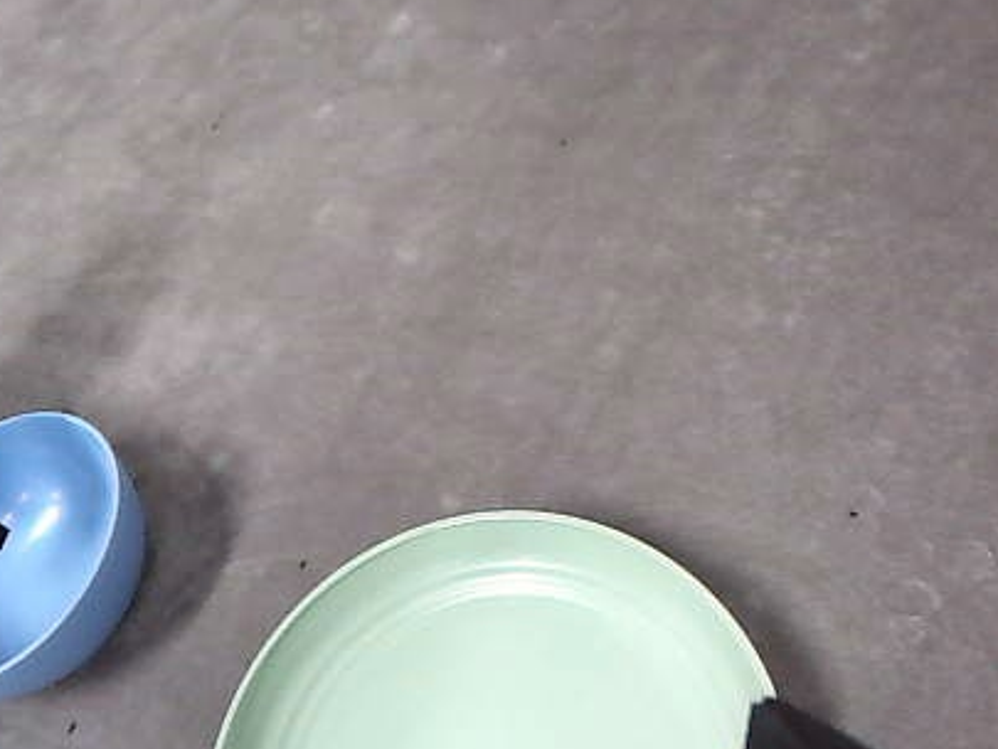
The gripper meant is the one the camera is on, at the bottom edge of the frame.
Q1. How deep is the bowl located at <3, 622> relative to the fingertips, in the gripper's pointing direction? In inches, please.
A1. 14 in

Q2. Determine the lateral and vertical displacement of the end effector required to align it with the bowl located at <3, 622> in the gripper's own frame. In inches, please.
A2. Left: 6 in, down: 7 in

